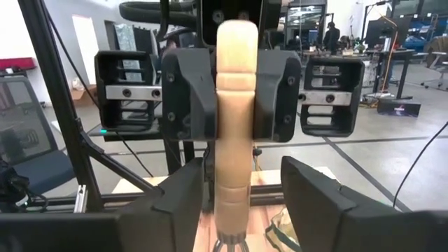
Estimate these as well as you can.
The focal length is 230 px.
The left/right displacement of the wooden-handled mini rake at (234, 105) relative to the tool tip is 0.5 cm left.
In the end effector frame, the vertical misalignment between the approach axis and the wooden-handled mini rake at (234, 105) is 3.2 cm up.
